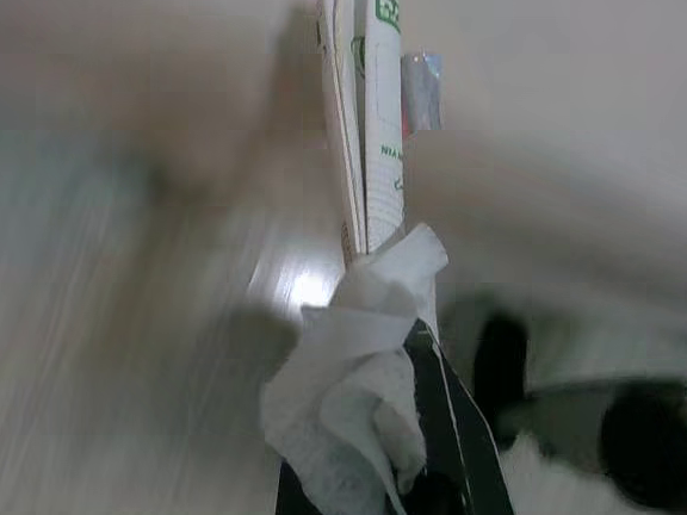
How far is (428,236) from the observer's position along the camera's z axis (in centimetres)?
10.3

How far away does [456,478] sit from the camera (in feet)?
0.21

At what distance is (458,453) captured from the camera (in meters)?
0.07

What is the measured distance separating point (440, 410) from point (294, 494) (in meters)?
0.02

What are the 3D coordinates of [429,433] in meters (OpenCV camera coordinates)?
(0.012, 0.025, 0.068)

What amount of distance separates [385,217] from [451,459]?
56 mm

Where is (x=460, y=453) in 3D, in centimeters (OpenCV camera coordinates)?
(1.6, 2.7, 6.7)

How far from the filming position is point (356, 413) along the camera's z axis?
0.07 metres

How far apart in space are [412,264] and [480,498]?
0.150 feet

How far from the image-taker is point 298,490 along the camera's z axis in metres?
0.07

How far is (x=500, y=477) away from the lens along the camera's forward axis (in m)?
0.07

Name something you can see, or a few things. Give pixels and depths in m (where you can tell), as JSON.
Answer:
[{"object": "crumpled white tissue", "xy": [347, 395]}, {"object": "flat white packet", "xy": [371, 110], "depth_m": 0.124}]

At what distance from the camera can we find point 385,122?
12.3 centimetres

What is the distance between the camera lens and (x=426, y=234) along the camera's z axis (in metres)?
0.10
